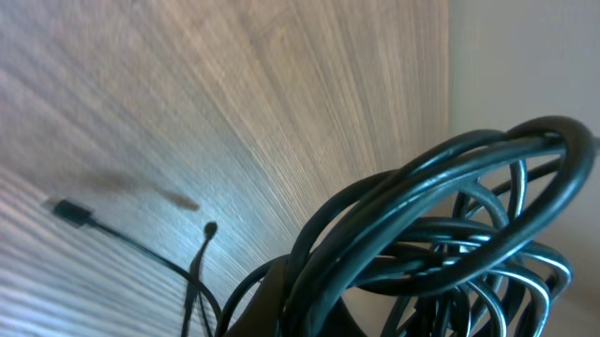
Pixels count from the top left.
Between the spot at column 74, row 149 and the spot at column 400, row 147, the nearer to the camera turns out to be the spot at column 74, row 149.
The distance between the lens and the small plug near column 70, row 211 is 19 cm.
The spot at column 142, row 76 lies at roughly 19 cm from the camera.
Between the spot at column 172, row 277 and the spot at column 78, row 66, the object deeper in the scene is the spot at column 172, row 277.
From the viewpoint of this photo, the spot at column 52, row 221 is 19 cm away.
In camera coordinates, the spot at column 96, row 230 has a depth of 21 cm.
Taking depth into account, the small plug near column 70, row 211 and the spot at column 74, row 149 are 4 cm apart.
